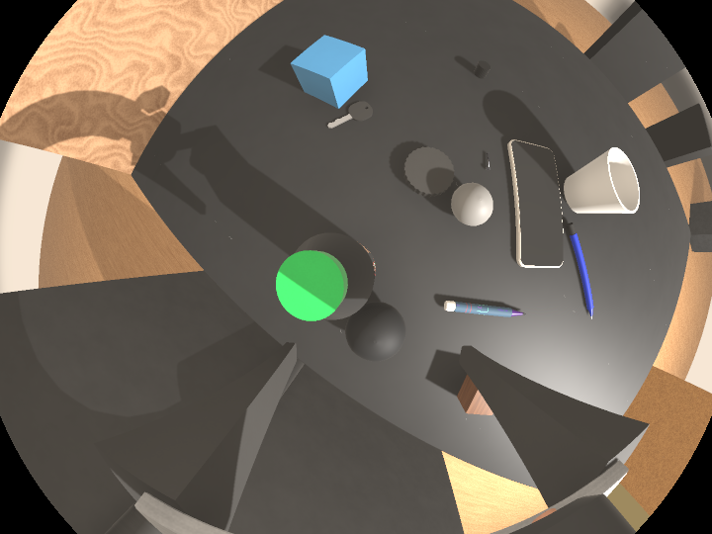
side offset from the gripper to the pen @ (481, 309) (metres; count right as positive):
+0.115
the phone approach-axis distance ahead of gripper (metres):
0.097
tool tip to the key along axis (metres):
0.125
fingertips to the bottle (metres; positive means right and down and forward):
-0.028, -0.049, -0.028
